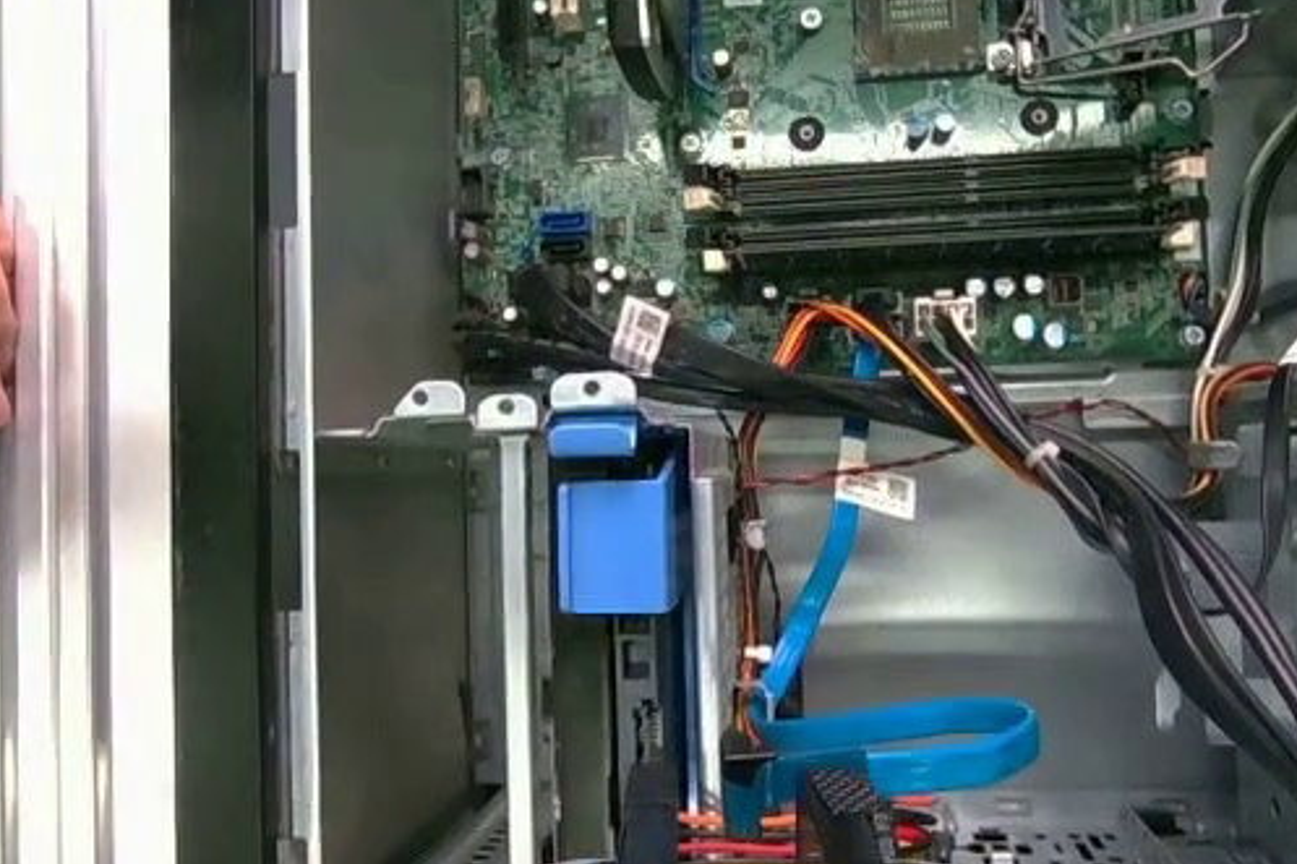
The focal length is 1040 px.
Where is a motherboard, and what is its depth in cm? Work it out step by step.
Pixel: (865, 40)
Edges: (463, 71), (1209, 71)
Span in pixels = 1209 − 463 = 746 px
Real span ≈ 24.2 cm
Depth = focal length × real span / span in pixels = 1040 × 24.2 / 746 = 33.7 cm
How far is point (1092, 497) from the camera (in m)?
0.271
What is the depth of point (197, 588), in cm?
20.1
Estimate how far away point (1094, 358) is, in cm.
33.1
